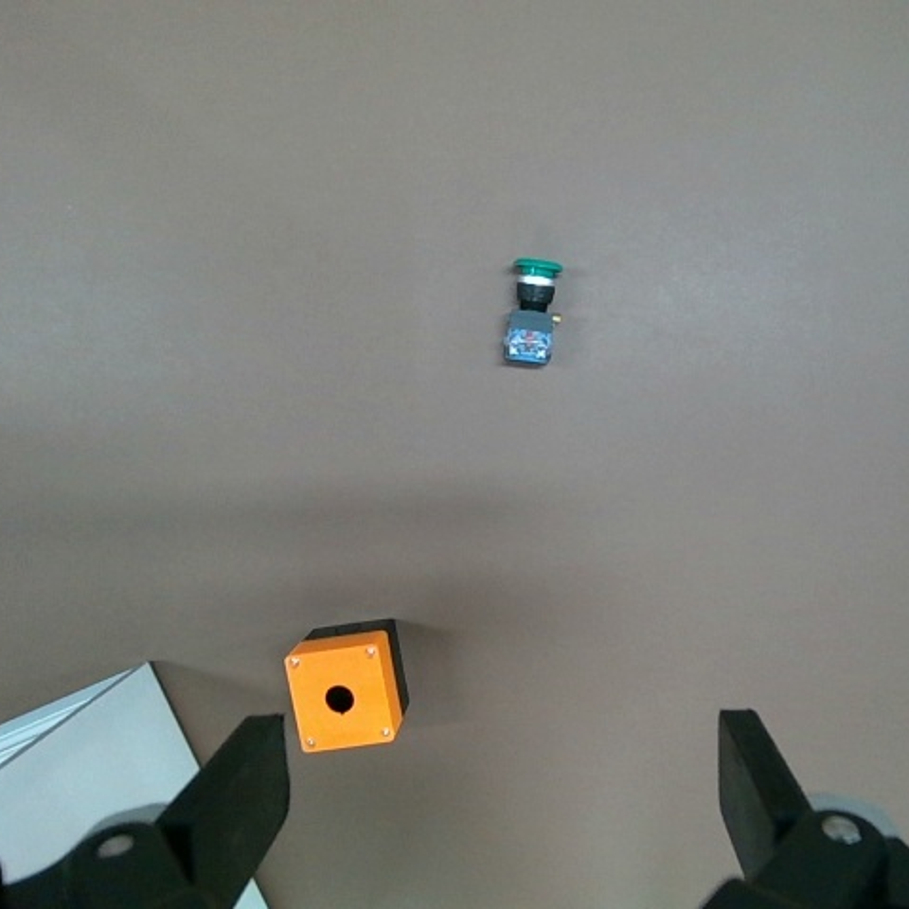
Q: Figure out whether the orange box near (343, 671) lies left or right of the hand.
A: Left.
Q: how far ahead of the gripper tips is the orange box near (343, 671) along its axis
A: About 373 mm.
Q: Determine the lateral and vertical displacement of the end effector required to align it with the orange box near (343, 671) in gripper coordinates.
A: Left 142 mm / down 145 mm.
